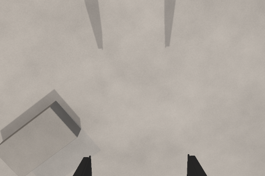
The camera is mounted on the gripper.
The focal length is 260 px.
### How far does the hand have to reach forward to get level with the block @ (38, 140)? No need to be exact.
75 mm

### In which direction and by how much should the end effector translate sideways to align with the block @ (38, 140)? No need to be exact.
left by 82 mm

